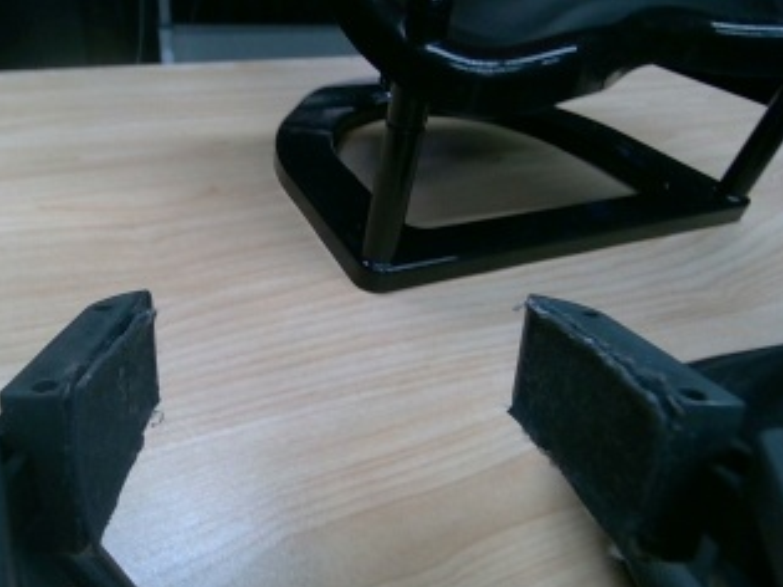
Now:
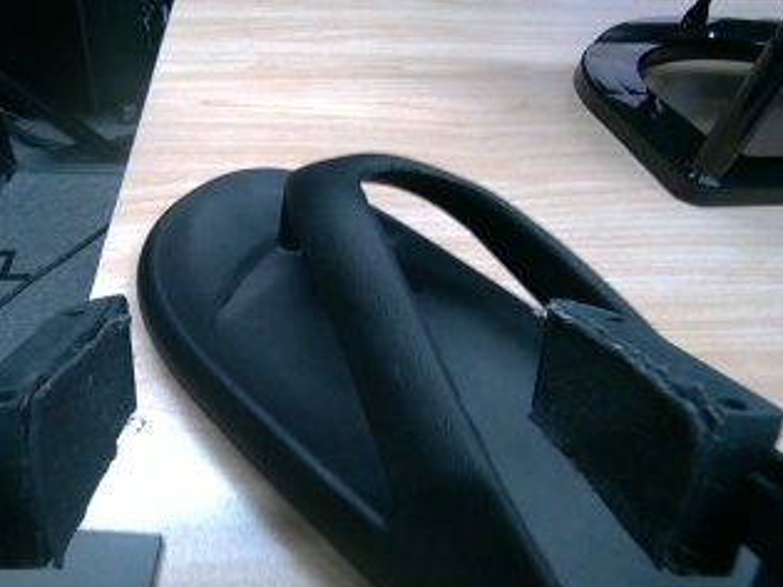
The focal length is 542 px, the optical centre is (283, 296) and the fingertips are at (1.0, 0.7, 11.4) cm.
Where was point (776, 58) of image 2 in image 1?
[397, 141]
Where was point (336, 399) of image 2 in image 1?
out of view
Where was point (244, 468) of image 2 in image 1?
out of view
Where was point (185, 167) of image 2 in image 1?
out of view
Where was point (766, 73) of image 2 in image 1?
[394, 154]
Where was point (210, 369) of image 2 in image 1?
out of view
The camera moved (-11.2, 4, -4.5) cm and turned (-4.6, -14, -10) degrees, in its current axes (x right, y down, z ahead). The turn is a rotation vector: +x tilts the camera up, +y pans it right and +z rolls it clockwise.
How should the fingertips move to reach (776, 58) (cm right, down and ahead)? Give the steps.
In image 1: (397, 141)
Lens distortion: small
With the camera's turn undone = (397, 141) rotated by (4.6, 14, 10) degrees = (584, 113)
Shift in x = 584 - 776 = -192 px
Pixels from centre = 584 - 283 = 301 px
Depth = (focal length · move right - pixels from centre · move ahead) / shift = (542 · (-11.2) - 301 · (-4.5)) / (-192) = (-6070.4 - (-1354.5)) / (-192) = -4715.9 / (-192) = 24.6 cm
Right of the camera ≈ 22.6 cm
Down from the camera ≈ -10.9 cm
Offset = (right, down, depth) - fingertips = (22.6, -10.9, 24.6) - (1.0, 0.7, 11.4) = (21.6, -11.6, 13.2) cm
Between the fingers? no
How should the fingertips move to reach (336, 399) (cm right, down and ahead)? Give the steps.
In image 1: out of view, so can't triangulate
Depth ≈ 18.1 cm
Right of the camera = (x - centre x) · depth / focal length = (336 - 283) · 18.1 / 542 = 1.8 cm
Down from the camera = (y - centre y) · depth / focal length = (399 - 296) · 18.1 / 542 = 3.4 cm
Offset = (right, down, depth) - fingertips = (1.8, 3.4, 18.1) - (1.0, 0.7, 11.4) = (0.8, 2.7, 6.7) cm
Between the fingers? no
